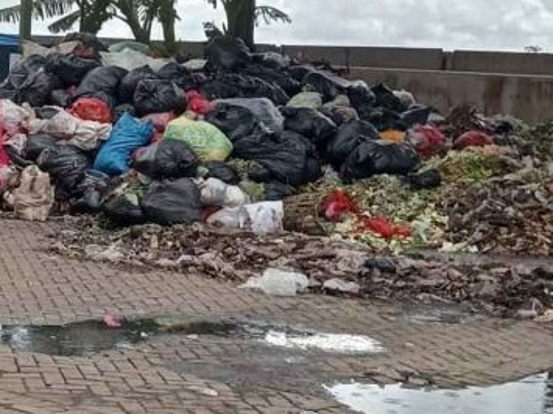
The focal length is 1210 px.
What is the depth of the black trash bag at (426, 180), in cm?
1321.9
